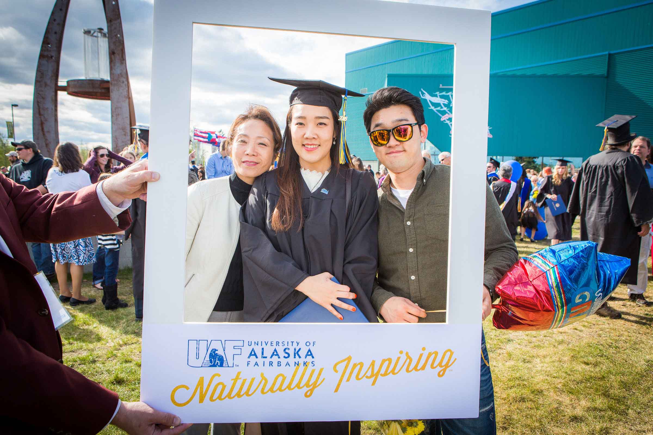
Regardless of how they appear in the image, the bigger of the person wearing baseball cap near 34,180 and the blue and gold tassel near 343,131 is the person wearing baseball cap.
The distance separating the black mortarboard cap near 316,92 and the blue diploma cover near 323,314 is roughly 2.1 ft.
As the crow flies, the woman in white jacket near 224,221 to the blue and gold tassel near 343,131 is 1.5 ft.
